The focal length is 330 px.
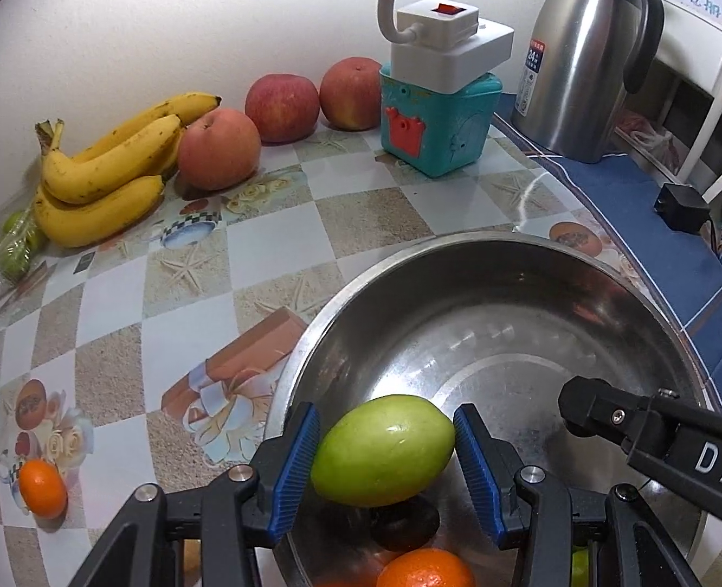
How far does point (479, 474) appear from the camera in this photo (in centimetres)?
7.8

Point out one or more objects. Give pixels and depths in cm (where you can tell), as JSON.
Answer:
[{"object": "wide round stainless steel basin", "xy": [485, 244], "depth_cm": 17.3}, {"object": "smooth oval green fruit", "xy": [384, 450], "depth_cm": 9.6}, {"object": "patterned checked tablecloth", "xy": [122, 320], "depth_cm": 18.6}, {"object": "loose mandarin", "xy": [42, 488]}]

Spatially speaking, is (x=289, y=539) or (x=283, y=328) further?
(x=283, y=328)

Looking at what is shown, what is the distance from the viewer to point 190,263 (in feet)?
0.693

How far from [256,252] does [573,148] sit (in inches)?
13.58

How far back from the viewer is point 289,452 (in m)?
0.087

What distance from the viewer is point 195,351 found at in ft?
0.568

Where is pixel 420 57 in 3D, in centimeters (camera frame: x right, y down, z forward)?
(3.4, -14.9, 16.8)

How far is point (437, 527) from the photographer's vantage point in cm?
11.0

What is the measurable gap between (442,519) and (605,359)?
5.40 inches

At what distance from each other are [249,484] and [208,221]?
0.708 feet

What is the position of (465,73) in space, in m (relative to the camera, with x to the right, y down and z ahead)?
(0.065, -0.147, 0.177)

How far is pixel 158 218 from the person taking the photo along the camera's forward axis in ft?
0.802

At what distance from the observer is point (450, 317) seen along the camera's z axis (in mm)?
179

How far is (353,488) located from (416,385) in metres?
0.073

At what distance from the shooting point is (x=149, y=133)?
8.64 inches

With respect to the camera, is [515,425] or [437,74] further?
[437,74]

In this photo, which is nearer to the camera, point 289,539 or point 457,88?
point 289,539
